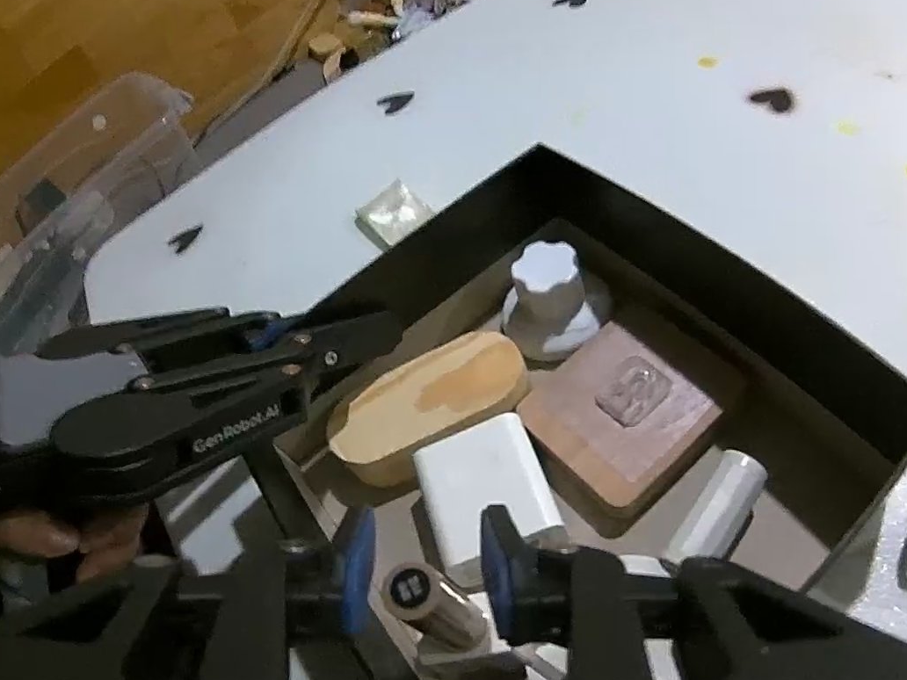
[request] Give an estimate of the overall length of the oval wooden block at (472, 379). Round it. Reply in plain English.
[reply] About 8 cm.
